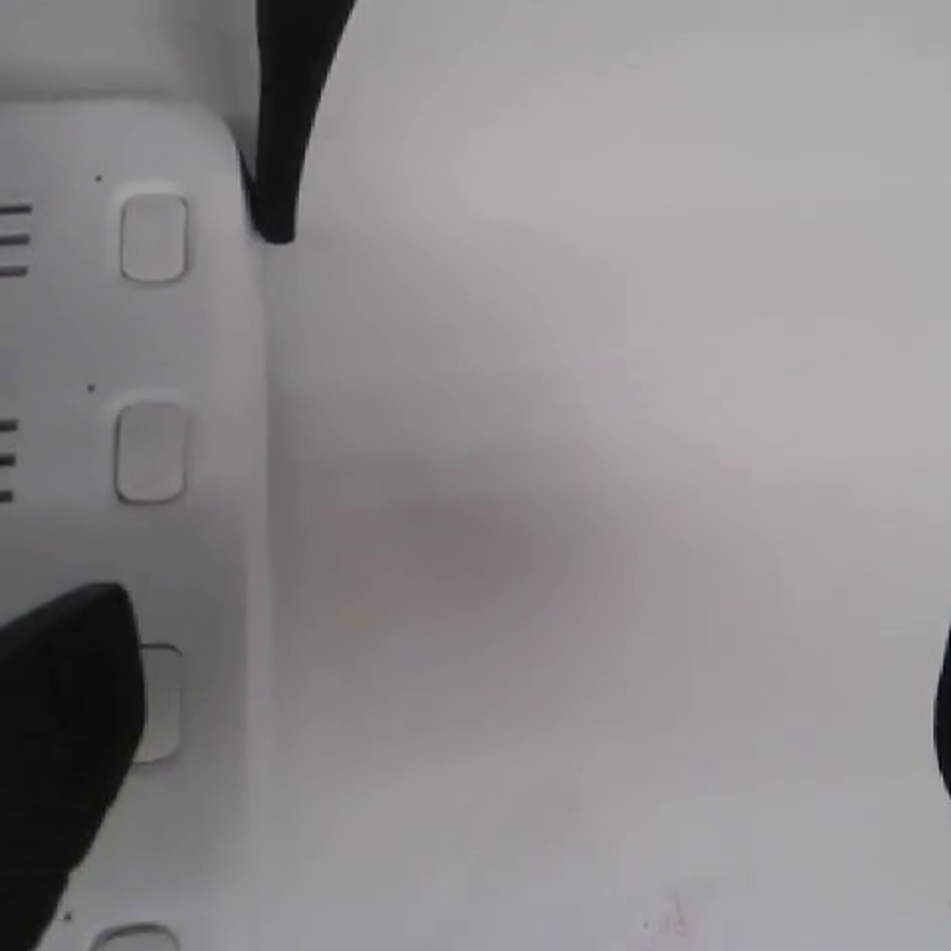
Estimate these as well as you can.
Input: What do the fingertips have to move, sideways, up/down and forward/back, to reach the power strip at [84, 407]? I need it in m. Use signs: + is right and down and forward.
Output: -0.078, -0.018, 0.062
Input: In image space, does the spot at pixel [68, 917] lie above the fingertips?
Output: no
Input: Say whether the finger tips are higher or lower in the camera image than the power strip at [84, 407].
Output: lower
